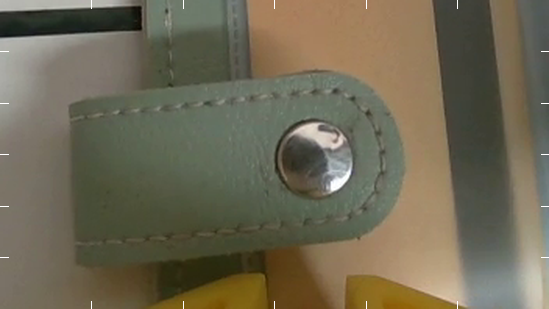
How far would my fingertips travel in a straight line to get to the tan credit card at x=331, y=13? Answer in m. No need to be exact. I estimate 0.05 m.
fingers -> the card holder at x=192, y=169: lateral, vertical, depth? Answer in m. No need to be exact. Move 0.01 m left, 0.03 m up and 0.00 m back.
